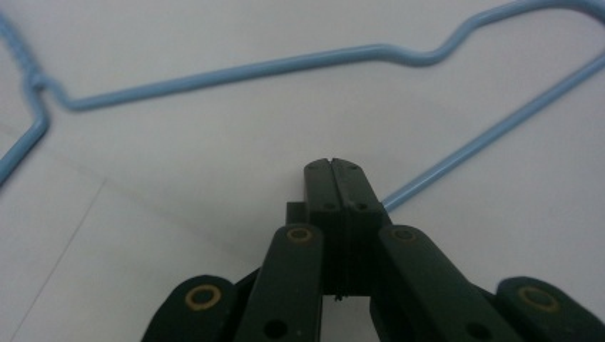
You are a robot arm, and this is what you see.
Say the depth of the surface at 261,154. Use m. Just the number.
0.117

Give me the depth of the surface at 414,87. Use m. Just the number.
0.118

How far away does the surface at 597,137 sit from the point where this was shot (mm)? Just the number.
109

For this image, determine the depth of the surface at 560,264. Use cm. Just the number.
10.3

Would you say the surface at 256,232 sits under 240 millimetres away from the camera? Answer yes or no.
Yes

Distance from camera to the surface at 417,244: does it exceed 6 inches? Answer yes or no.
No

